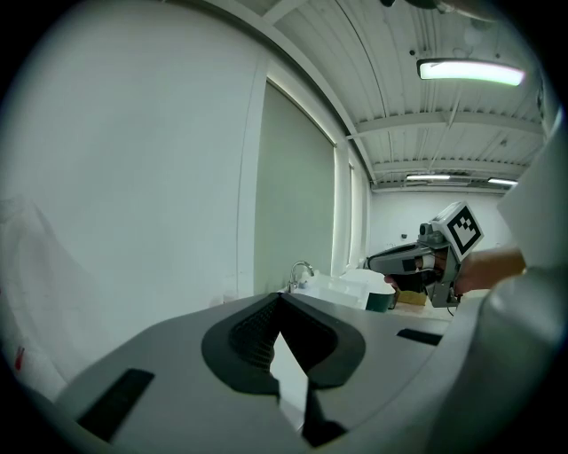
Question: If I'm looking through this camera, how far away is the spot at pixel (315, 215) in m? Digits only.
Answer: 1.445

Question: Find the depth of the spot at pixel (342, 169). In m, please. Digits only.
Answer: 1.896

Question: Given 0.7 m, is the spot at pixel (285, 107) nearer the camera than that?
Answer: nope

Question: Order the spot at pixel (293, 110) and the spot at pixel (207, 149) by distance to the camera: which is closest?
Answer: spot at pixel (207, 149)

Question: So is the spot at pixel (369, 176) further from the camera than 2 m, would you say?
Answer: yep

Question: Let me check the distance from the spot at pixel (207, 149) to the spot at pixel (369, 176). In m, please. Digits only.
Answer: 4.418

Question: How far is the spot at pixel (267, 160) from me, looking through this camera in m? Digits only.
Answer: 0.878

